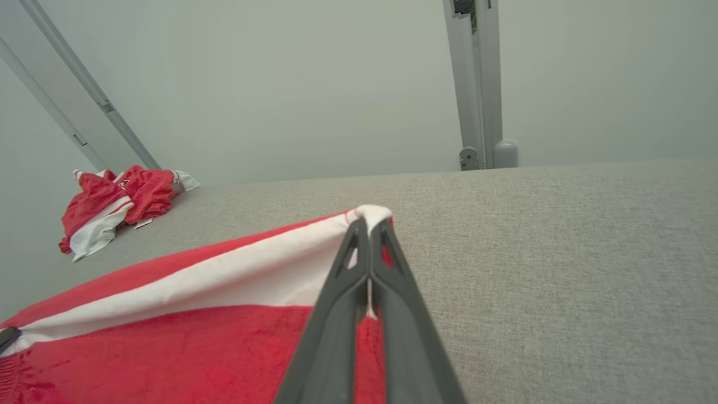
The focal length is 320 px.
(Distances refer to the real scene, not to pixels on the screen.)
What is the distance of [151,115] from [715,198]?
1.11m

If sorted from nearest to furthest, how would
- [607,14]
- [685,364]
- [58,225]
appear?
1. [685,364]
2. [607,14]
3. [58,225]

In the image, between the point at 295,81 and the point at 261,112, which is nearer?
the point at 295,81

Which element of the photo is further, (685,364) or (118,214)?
(118,214)

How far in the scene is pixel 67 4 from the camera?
733 mm

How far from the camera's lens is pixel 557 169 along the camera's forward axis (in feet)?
1.06

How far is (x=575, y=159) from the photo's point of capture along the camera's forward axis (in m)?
0.56

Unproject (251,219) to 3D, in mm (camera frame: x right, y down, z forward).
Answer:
(-131, 22, 387)

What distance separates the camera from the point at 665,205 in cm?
23.4

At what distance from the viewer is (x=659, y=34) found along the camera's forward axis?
1.355 feet

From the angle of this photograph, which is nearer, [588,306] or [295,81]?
[588,306]

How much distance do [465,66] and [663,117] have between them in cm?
31.2

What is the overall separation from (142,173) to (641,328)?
0.62 metres

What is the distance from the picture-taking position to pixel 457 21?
495 millimetres

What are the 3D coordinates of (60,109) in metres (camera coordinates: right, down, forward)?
(-0.807, -0.250, 0.823)

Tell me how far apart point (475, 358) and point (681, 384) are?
0.10 metres

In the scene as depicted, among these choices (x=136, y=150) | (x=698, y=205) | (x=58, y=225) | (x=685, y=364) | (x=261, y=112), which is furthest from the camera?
(x=136, y=150)

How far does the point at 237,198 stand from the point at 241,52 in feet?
1.23

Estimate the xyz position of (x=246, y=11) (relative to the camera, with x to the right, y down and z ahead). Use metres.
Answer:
(-0.213, -0.364, 0.596)

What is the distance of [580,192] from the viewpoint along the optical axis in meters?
0.27

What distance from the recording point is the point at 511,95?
537mm

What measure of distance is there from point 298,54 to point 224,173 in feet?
1.55

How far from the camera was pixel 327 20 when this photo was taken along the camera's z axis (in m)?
0.56
